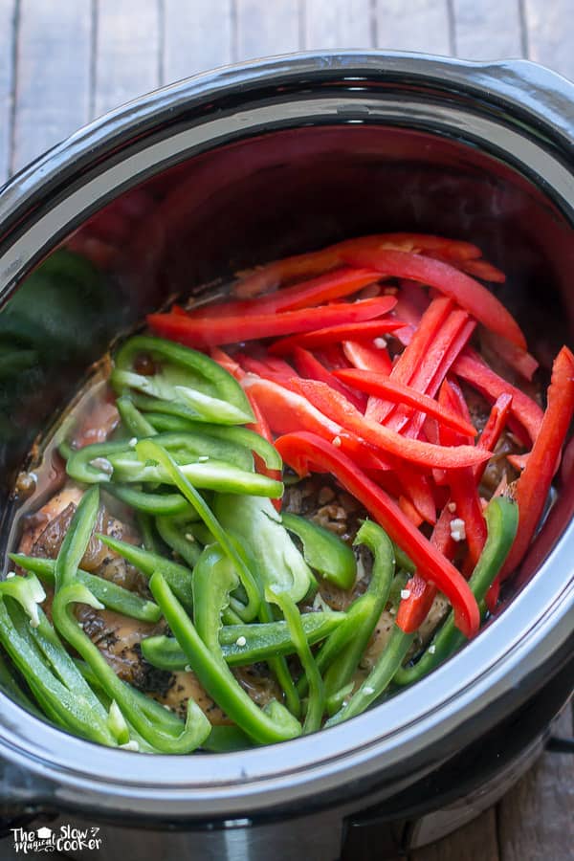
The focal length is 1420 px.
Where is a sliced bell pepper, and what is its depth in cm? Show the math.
Pixel: (262, 323)
Opposite edges: (155, 331), (386, 308)
Size in pixels = sqrt((386 - 155)**2 + (331 - 308)**2) = 232 px
Physical size ~ 9.1 cm
Depth = focal length * physical size / size in pixels = 1420 * 9.1 / 232 = 55.7 cm
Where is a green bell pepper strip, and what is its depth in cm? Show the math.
Pixel: (101, 665)
Opposite edges: (59, 554), (174, 751)
Size in pixels = sqrt((174 - 59)**2 + (751 - 554)**2) = 228 px
Physical size ~ 7.7 cm
Depth = focal length * physical size / size in pixels = 1420 * 7.7 / 228 = 48.0 cm
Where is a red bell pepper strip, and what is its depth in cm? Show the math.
Pixel: (337, 258)
Opposite edges: (235, 285), (474, 245)
Size in pixels = sqrt((474 - 235)**2 + (285 - 245)**2) = 242 px
Physical size ~ 9.8 cm
Depth = focal length * physical size / size in pixels = 1420 * 9.8 / 242 = 57.5 cm
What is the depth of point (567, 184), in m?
0.484
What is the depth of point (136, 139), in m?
0.511
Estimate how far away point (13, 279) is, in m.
0.499
